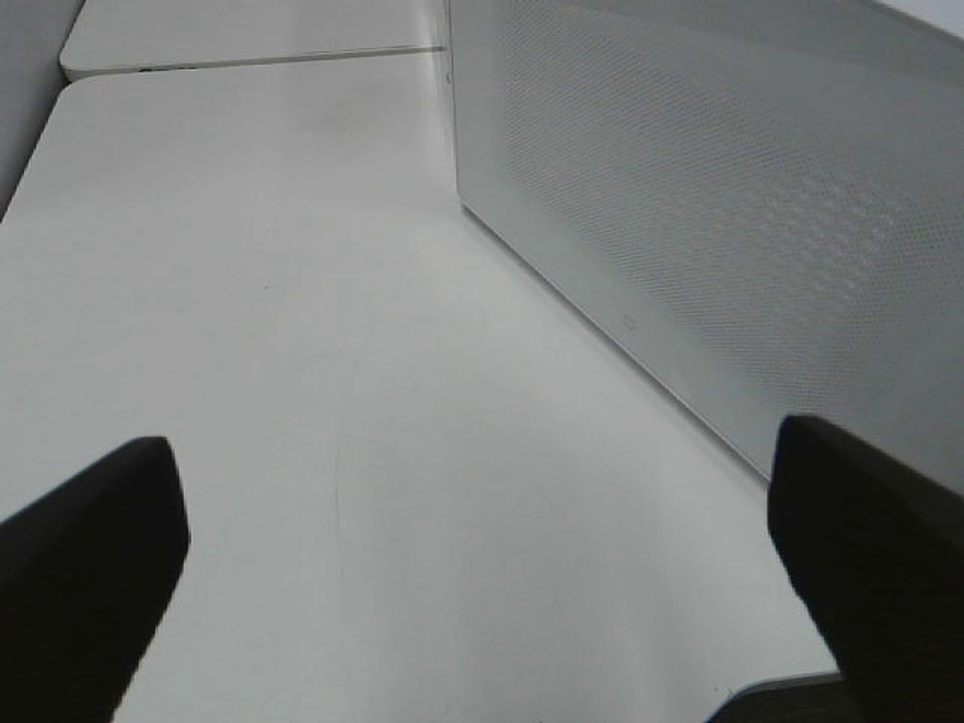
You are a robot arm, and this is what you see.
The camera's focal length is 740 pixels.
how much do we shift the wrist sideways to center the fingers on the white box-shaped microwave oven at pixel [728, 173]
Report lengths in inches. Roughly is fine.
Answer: 4 in to the right
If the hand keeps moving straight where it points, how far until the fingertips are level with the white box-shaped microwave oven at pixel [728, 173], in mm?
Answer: 218 mm
